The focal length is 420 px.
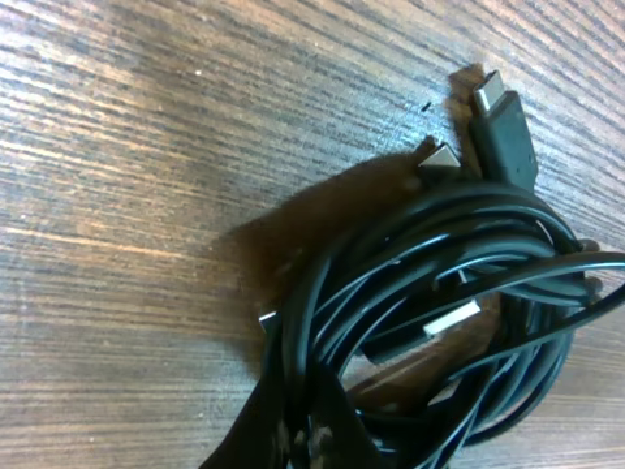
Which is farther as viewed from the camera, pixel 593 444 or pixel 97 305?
pixel 593 444

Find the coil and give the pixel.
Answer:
(458, 313)

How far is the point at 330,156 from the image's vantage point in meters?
0.088

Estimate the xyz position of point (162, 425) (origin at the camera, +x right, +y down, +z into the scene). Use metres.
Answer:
(-0.038, 0.048, 0.104)

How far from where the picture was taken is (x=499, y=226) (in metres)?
0.097

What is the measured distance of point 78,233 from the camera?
0.076 m

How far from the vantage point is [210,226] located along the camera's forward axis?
0.279 ft

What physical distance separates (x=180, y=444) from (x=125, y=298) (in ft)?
0.159

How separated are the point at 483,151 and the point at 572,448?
193 millimetres

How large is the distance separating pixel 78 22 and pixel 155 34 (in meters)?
0.011

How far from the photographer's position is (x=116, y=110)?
0.069 m

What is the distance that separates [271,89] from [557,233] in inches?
3.08

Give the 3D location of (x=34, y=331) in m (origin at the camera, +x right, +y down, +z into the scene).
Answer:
(-0.054, 0.019, 0.081)

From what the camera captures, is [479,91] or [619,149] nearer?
[479,91]

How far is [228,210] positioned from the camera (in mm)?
85

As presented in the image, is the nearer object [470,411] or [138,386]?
[138,386]

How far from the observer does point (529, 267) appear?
98 millimetres

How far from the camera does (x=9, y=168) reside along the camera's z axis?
67mm
